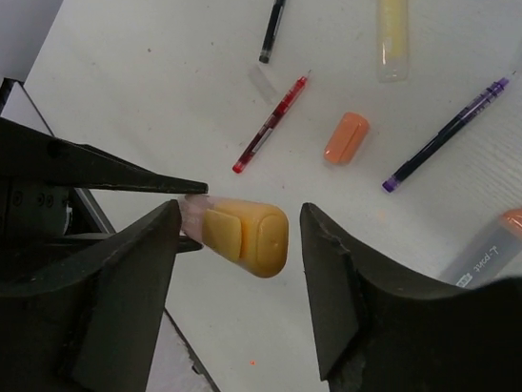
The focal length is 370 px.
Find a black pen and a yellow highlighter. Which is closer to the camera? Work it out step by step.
Black pen: at (269, 36), depth ≈ 37.3 cm
Yellow highlighter: at (391, 49), depth ≈ 30.0 cm
Depths: 30.0 < 37.3
Closer: yellow highlighter
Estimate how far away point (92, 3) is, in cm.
56.3
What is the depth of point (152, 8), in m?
0.48
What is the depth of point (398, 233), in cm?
29.7
